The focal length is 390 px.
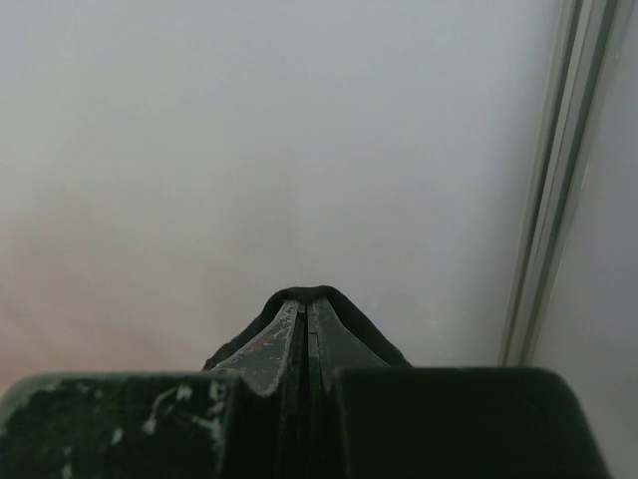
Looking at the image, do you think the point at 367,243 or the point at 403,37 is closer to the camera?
the point at 403,37

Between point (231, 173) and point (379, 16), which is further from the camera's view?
point (231, 173)

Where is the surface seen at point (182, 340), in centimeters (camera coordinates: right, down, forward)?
(-16.0, 11.5, 45.9)

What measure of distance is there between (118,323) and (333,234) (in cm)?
26.0

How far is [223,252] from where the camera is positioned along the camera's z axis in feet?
1.289

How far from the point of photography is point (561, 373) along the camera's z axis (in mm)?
443

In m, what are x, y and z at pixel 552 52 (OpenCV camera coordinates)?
(0.191, -0.155, 0.315)

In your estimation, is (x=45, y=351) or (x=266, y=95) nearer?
(x=266, y=95)

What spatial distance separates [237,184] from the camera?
13.83 inches

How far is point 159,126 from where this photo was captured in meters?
0.312

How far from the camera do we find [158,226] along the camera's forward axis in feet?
1.200

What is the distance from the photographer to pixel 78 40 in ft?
0.888

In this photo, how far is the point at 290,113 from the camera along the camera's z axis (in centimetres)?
31.9

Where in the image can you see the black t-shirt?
[300,293]

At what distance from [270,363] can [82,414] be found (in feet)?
0.170

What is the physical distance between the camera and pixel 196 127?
0.317m

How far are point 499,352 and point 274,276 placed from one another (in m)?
0.354

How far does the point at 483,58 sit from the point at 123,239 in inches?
14.00
